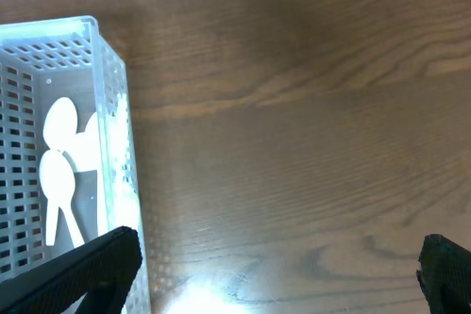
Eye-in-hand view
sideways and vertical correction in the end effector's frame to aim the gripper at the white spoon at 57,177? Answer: 251 mm to the left, 108 mm down
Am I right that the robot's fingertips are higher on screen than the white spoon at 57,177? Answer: no
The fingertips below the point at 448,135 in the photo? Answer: yes
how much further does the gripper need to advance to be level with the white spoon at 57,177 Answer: roughly 222 mm
